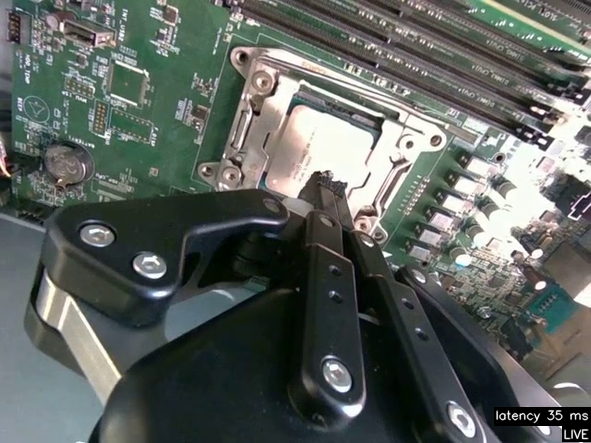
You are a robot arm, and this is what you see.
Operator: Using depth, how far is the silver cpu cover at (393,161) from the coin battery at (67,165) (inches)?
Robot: about 6.2 in
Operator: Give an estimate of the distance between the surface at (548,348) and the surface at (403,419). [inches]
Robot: about 7.0 in
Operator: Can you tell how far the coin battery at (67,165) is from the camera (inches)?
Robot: about 7.0 in
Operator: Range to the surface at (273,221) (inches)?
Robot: about 4.2 in
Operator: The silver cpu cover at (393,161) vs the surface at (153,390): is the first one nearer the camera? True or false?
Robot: false
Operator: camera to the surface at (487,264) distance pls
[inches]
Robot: about 7.8 in
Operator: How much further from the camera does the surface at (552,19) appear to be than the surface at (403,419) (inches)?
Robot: about 2.8 in
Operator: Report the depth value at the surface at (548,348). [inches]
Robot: about 7.8 in
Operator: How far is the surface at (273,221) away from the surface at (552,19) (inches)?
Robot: about 5.4 in
